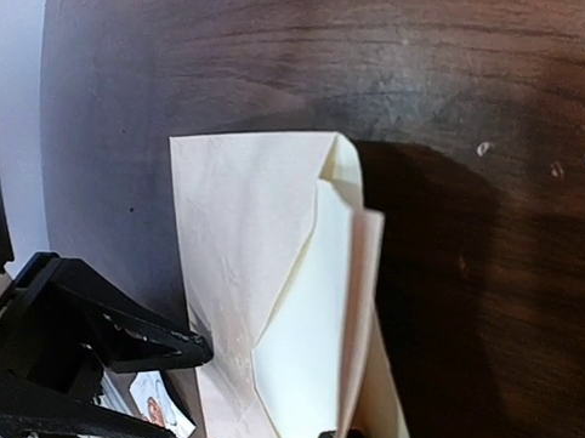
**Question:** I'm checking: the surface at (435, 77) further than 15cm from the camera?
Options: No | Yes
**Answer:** No

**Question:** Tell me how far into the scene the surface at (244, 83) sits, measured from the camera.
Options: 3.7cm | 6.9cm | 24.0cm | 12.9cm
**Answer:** 12.9cm

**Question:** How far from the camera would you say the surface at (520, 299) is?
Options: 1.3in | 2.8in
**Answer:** 2.8in

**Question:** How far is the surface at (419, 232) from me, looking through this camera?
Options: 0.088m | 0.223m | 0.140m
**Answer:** 0.088m

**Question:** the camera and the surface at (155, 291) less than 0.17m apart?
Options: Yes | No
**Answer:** No

